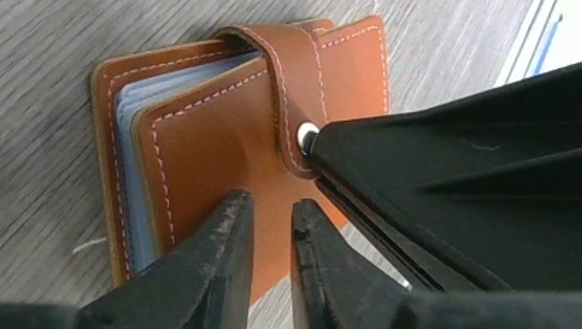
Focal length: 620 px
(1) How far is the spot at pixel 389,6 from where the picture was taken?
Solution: roughly 26.2 cm
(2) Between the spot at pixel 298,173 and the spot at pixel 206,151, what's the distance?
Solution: roughly 3.1 cm
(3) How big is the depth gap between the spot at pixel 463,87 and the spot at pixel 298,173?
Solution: roughly 20.2 cm
